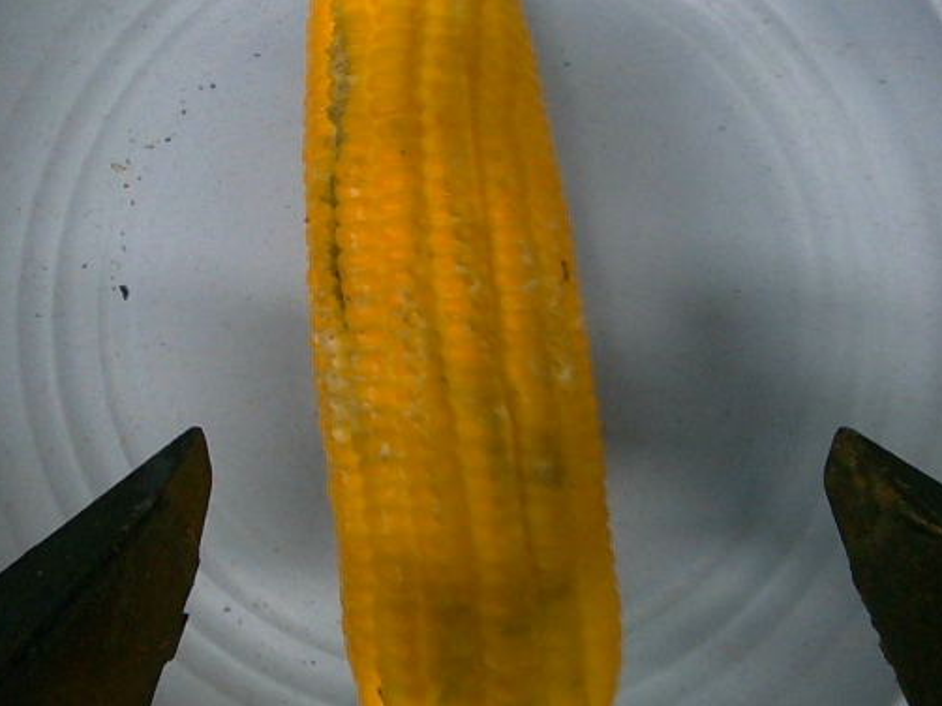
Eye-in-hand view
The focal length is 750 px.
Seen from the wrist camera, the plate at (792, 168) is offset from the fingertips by 7 cm to the right.
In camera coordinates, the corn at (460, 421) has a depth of 11 cm.
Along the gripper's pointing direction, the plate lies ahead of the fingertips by 8 cm.
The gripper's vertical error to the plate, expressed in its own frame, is 1 cm up.
